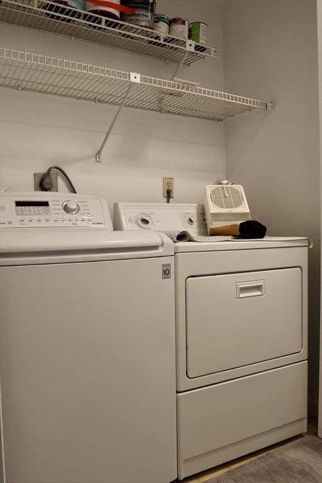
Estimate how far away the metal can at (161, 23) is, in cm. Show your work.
Edge pixels: (161, 14), (161, 33)
True size ≈ 9.2 cm
Size in pixels = 33 - 14 = 19 px
Focal length ≈ 360 px
Distance = focal length × true size / size in pixels = 360 × 9.2 / 19 = 174.3 cm
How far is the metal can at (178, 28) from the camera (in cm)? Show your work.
Edge pixels: (180, 17), (180, 39)
True size ≈ 10.7 cm
Size in pixels = 39 - 17 = 22 px
Distance = focal length × true size / size in pixels = 360 × 10.7 / 22 = 175.1 cm
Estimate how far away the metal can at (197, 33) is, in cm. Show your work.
Edge pixels: (199, 21), (199, 44)
True size ≈ 11.6 cm
Size in pixels = 44 - 21 = 23 px
Distance = focal length × true size / size in pixels = 360 × 11.6 / 23 = 181.6 cm
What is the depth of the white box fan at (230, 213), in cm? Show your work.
Edge pixels: (229, 183), (229, 235)
True size ≈ 25.8 cm
Size in pixels = 235 - 183 = 52 px
Distance = focal length × true size / size in pixels = 360 × 25.8 / 52 = 178.6 cm
